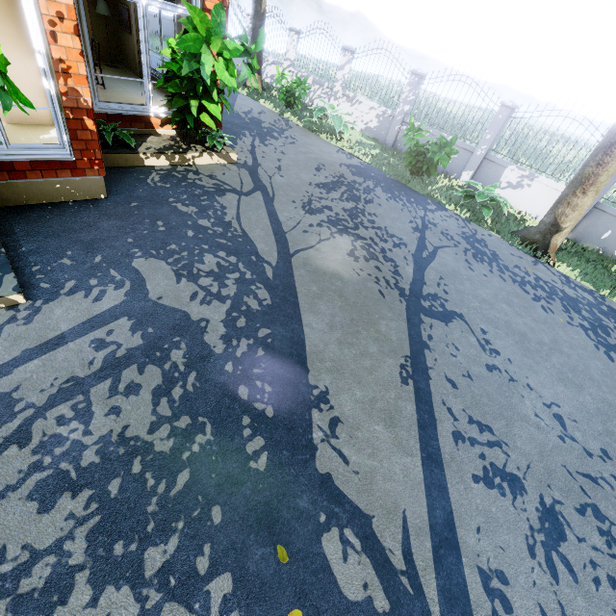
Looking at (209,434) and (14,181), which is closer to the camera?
(209,434)

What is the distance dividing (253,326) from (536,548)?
3.31 metres

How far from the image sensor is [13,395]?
2.47 meters

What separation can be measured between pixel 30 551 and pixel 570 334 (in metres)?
7.15

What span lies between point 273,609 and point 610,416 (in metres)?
4.70

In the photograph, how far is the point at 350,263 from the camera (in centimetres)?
522

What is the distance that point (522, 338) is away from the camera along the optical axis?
4848 mm

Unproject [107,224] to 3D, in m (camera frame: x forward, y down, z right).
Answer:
(4.36, -1.18, -2.84)

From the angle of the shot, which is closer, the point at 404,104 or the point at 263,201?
the point at 263,201

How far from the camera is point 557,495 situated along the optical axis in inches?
119

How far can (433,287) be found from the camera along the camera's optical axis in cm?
532

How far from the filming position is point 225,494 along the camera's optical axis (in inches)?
91.8

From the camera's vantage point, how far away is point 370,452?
112 inches

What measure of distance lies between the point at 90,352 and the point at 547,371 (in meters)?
5.68

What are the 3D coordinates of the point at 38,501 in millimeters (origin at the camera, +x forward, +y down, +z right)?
(2039, 1284, -1787)

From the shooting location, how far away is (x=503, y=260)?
22.8 ft

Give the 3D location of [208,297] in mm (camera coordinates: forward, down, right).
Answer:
(3797, -125, -1228)

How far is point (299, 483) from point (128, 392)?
1.68m

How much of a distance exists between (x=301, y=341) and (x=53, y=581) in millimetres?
2627

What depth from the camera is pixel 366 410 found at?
318cm

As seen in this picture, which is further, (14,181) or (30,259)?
(14,181)

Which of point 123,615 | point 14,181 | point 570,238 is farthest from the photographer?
point 570,238

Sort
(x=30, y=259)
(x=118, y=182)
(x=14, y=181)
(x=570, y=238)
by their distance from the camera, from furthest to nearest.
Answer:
(x=570, y=238), (x=118, y=182), (x=14, y=181), (x=30, y=259)
